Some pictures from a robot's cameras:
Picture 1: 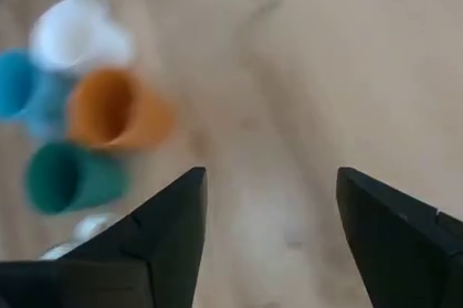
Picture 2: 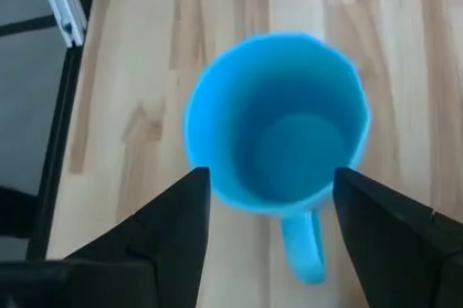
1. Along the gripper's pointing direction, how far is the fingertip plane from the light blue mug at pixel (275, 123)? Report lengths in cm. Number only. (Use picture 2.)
13.5
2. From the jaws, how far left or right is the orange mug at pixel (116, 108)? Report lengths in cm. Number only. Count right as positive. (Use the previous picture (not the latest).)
-17.0
